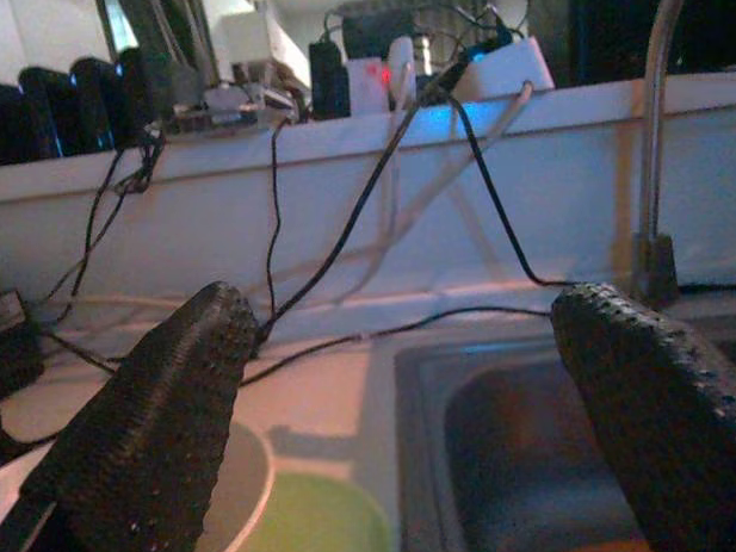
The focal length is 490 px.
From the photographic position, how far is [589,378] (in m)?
0.084

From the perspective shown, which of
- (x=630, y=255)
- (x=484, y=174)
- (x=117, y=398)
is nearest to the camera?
(x=117, y=398)

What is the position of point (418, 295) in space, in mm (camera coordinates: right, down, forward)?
(55, 21, 539)

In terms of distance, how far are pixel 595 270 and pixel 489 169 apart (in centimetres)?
16.1

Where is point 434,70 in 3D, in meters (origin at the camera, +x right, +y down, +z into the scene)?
(0.070, -0.215, 0.501)

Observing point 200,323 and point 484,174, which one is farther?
point 484,174

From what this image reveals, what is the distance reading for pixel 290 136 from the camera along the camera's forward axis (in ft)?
1.589

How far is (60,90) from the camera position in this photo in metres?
0.564

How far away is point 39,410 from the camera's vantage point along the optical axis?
0.470m

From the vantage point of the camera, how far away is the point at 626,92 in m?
0.456

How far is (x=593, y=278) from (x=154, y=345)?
0.518 metres

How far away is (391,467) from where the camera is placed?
32.8 centimetres

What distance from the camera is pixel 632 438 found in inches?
2.83

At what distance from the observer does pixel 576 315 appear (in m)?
0.090

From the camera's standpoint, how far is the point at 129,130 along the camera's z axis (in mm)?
557

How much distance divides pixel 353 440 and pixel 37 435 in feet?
0.949

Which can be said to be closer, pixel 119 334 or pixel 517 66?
pixel 517 66

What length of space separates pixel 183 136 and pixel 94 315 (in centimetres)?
24.8

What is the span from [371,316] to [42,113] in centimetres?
45.3

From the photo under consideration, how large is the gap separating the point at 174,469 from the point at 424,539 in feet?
0.783

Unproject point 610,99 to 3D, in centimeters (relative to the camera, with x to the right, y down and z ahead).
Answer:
(23.3, -17.0, 46.1)

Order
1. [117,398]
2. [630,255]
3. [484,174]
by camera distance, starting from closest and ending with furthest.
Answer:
[117,398] < [484,174] < [630,255]

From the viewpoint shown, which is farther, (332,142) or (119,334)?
(119,334)
